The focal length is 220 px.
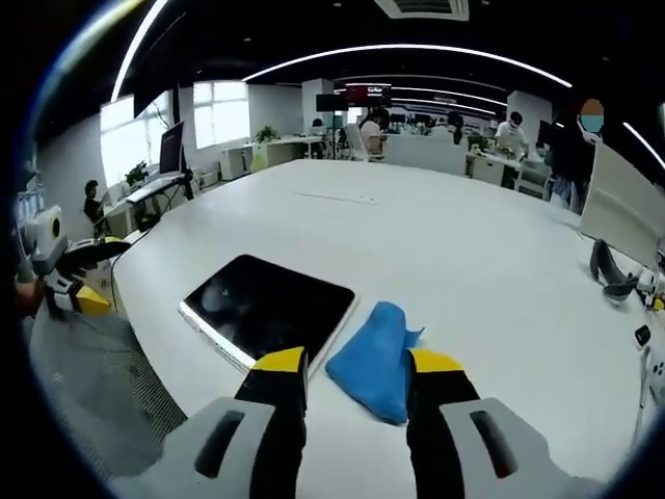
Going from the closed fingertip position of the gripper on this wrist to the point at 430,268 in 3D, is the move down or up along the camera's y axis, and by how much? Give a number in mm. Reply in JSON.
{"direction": "up", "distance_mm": 32}

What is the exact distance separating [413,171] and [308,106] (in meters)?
6.247

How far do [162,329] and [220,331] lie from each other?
4.26 inches

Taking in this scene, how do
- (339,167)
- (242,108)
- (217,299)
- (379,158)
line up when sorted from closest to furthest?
(217,299) < (339,167) < (379,158) < (242,108)

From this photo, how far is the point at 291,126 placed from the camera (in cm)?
571.8

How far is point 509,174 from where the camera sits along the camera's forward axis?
2179mm

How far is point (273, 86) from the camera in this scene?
4734 mm

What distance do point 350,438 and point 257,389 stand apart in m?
0.123

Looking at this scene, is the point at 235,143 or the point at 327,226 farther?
the point at 235,143

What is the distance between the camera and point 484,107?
3.939m

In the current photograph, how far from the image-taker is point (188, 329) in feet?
0.727

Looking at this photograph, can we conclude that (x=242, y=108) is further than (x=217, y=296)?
Yes

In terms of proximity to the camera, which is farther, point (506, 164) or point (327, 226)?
point (506, 164)

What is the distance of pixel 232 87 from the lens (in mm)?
3801

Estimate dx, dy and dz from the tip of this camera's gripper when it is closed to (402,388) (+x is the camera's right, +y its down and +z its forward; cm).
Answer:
(3.6, 5.5, 2.3)

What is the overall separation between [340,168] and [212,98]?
17.136ft

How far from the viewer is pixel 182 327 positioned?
221mm

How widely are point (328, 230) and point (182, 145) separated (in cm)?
78.2

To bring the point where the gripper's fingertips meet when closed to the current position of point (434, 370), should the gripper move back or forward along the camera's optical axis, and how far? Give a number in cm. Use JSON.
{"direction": "back", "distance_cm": 4.8}

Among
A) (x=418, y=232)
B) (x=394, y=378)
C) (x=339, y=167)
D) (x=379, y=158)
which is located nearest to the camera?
(x=394, y=378)

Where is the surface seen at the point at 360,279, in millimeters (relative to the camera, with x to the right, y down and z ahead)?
(22, 36, 307)

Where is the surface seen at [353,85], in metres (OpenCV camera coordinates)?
(0.132, -2.323, 2.391)

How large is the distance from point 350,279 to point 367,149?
199.5 cm

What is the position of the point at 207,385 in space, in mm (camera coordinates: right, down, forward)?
(-141, 136, 163)

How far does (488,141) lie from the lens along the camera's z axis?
2472mm

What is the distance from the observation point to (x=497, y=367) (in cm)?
17.0

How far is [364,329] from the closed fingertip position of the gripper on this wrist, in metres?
0.094
